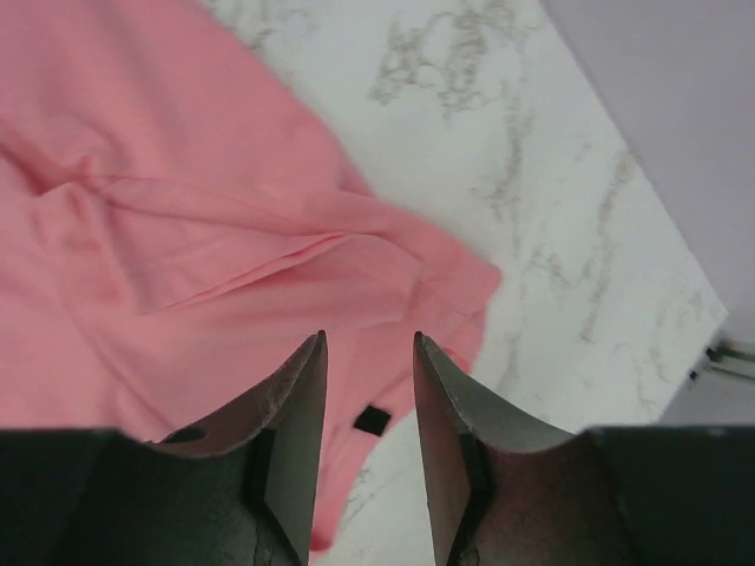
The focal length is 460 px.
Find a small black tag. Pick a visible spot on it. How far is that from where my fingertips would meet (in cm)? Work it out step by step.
Where the fingertips would meet: at (369, 348), depth ≈ 14.9 cm
Small black tag: at (372, 420), depth ≈ 28.7 cm
Ahead = object depth - fingertip depth = 28.7 - 14.9 = 13.8 cm
Right of the fingertips ≈ 0.0 cm
Down from the fingertips ≈ 6.4 cm
Total distance = √(ahead² + right² + down²) = √(13.8² + 0.0² + 6.4²) = 15.2 cm
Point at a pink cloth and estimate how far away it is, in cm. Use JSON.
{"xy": [177, 236], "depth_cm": 23.4}
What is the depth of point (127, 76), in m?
0.22
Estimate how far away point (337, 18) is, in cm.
25.3
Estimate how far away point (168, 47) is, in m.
0.22
